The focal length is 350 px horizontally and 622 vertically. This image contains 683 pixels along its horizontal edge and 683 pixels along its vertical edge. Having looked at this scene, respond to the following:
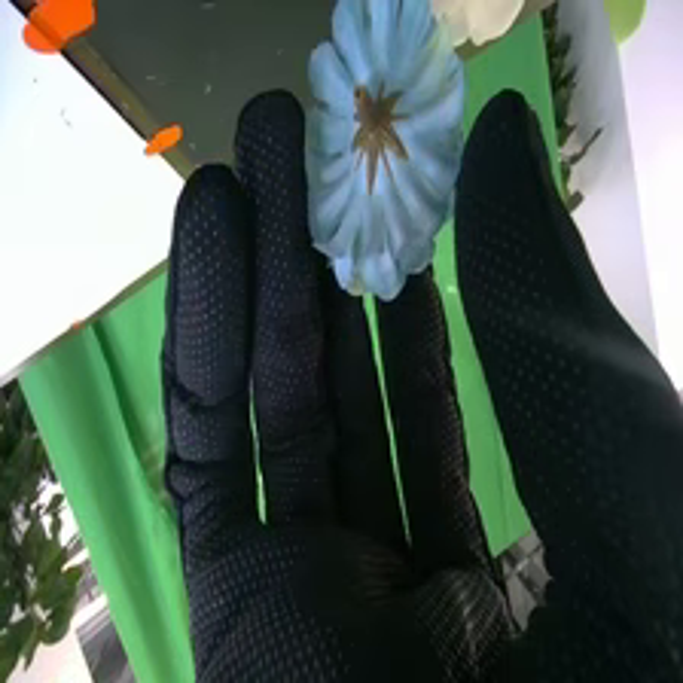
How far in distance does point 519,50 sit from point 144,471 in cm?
157.2

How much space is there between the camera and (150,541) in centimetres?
120.3

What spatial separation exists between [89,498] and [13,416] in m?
1.789

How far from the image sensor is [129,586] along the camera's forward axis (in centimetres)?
119.3

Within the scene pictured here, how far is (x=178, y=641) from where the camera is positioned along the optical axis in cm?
123.8

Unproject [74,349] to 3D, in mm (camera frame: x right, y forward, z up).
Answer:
(-897, 1133, -19)

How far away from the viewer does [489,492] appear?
1321 millimetres

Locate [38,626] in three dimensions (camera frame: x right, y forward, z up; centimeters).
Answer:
(-213.3, 238.3, -112.6)

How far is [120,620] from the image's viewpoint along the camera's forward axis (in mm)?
1180

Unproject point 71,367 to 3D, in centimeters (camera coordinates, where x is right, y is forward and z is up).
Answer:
(-90.4, 113.0, -5.3)

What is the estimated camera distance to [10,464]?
2305mm

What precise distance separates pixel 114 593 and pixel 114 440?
0.297 meters

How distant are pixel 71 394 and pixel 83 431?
7.7 cm

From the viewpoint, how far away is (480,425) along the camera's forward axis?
4.276 feet

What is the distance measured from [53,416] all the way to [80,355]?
5.36 inches

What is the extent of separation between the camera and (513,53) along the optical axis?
1.232 meters

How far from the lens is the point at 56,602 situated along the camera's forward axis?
95.33 inches

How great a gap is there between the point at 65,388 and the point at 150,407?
26.1 centimetres
